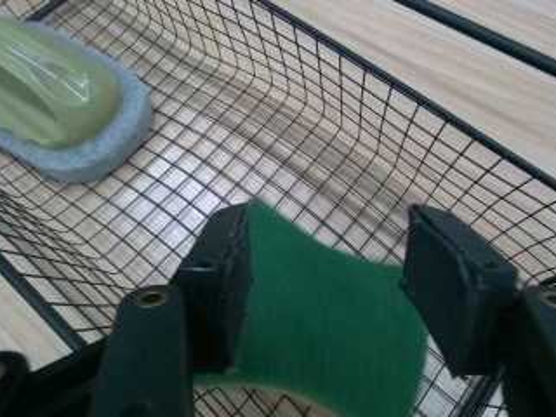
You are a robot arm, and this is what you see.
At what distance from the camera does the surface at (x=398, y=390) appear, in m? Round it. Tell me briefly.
0.17 m.
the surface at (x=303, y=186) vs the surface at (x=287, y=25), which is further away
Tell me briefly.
The surface at (x=287, y=25) is the farther one.
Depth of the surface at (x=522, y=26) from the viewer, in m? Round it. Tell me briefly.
0.25 m from the camera.
